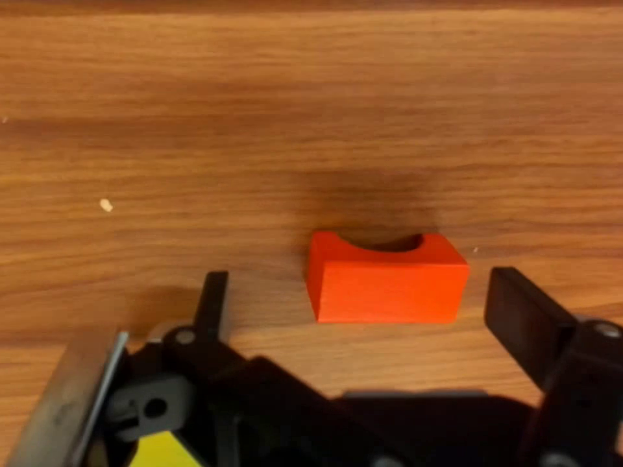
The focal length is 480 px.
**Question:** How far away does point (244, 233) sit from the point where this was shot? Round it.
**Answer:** Roughly 20 centimeters.

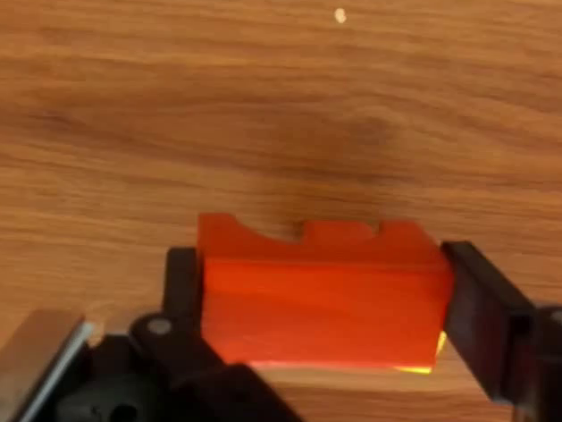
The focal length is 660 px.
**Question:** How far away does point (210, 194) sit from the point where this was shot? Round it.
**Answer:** Roughly 29 centimeters.

